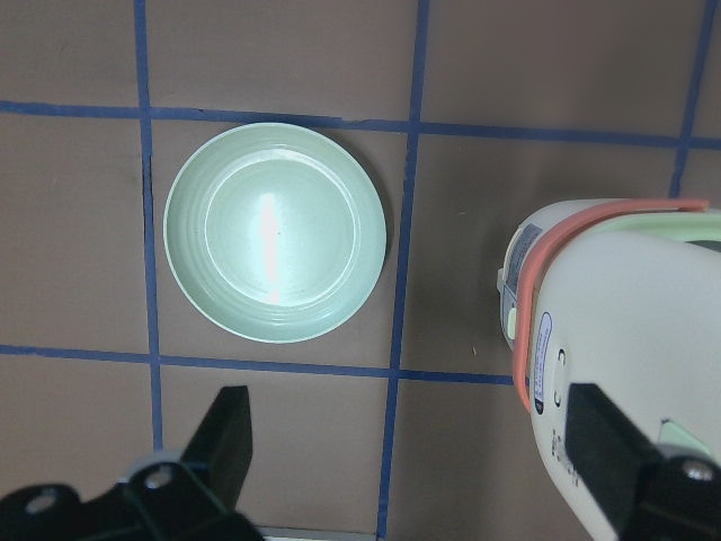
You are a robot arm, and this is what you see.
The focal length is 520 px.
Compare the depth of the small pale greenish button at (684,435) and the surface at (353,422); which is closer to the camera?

small pale greenish button at (684,435)

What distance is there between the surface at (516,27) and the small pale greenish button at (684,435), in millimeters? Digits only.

376

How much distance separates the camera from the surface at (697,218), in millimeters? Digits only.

307

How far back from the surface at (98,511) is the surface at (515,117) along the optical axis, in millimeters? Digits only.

375

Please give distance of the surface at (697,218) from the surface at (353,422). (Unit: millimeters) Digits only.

355

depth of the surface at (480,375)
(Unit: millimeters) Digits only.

515

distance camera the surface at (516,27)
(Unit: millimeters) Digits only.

458

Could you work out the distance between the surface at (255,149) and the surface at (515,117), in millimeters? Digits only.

238

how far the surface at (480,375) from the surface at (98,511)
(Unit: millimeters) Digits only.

454

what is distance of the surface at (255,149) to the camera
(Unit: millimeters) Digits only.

477

